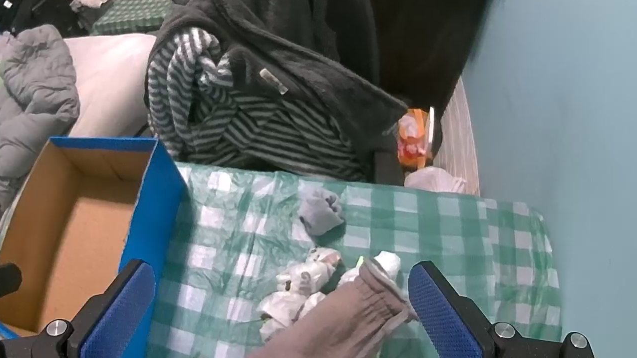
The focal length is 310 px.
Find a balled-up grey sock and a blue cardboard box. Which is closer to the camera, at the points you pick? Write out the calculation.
Balled-up grey sock: at (320, 211), depth ≈ 37.6 cm
Blue cardboard box: at (97, 204), depth ≈ 44.9 cm
Comparison: 37.6 < 44.9
Closer to the camera: balled-up grey sock
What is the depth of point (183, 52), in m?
0.498
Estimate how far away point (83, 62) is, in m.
1.128
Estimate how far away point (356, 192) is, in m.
0.436
